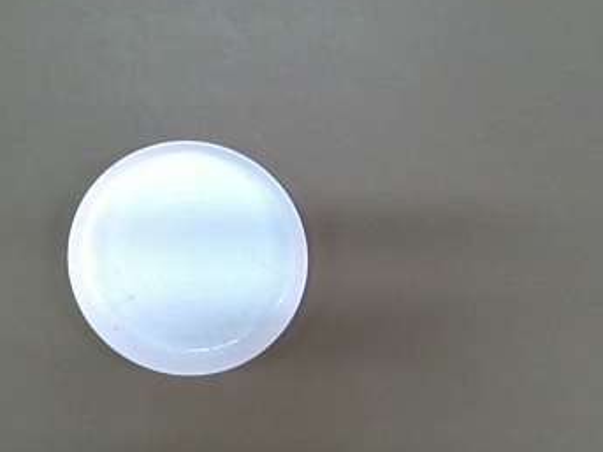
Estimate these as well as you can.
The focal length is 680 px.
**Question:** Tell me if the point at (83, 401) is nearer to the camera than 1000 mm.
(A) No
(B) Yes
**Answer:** (B)

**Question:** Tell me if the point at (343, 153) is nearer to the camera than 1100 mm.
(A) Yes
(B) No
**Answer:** (A)

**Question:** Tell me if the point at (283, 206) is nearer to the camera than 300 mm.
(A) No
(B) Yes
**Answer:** (A)

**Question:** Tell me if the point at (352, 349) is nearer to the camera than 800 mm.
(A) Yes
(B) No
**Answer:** (A)

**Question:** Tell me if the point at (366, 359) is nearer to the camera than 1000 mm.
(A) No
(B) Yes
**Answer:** (B)

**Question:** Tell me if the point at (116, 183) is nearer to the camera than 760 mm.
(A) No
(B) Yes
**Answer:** (B)

